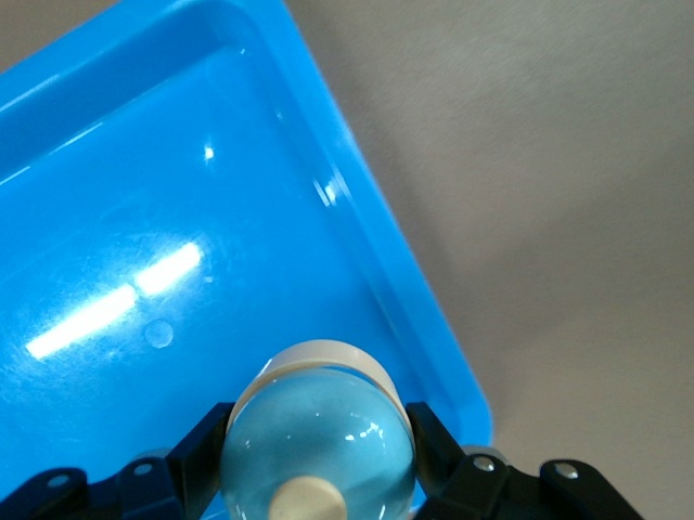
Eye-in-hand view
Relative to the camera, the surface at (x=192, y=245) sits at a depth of 8.5 in.
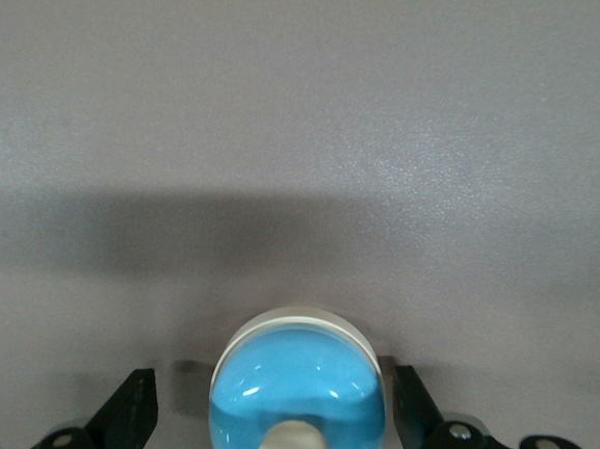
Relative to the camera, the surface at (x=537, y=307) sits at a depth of 5.8 in.
